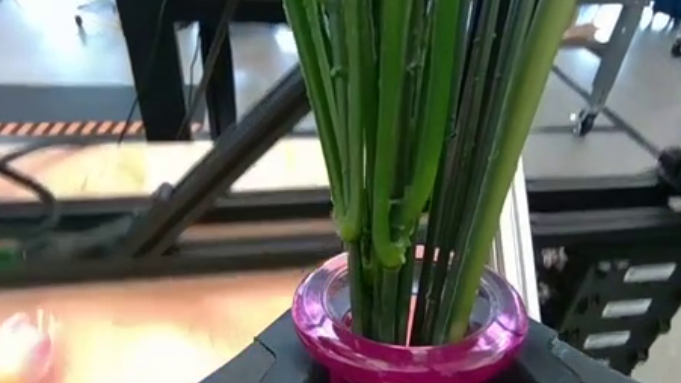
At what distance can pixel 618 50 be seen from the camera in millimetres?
2283

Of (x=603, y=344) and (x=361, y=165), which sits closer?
(x=361, y=165)

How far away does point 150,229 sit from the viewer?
0.31m

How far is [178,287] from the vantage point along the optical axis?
0.33 meters

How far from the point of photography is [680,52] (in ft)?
10.66

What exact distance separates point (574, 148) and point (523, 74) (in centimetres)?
235.4

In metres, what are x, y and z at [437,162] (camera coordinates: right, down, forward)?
(0.013, -0.004, 0.067)

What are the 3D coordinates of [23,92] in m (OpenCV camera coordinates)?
(-1.525, -0.473, 2.383)

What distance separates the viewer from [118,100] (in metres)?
2.36

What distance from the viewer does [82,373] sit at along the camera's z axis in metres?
0.27

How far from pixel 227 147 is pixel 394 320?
22.9 cm

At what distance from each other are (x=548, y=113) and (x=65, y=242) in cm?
249.5

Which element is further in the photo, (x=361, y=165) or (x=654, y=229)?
(x=654, y=229)

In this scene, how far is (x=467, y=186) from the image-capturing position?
0.07 m

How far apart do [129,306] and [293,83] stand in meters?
0.18

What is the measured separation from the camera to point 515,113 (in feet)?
0.21

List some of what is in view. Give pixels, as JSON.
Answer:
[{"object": "pink glass vase", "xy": [409, 341]}]

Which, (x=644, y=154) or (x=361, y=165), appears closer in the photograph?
(x=361, y=165)
